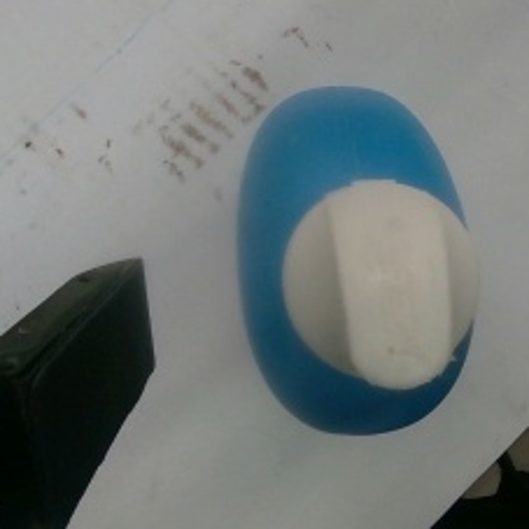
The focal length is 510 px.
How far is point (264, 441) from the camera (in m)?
0.263
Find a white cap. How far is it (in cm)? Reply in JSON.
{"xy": [378, 280], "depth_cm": 7.3}
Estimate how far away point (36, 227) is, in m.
0.262
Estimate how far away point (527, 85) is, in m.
0.281
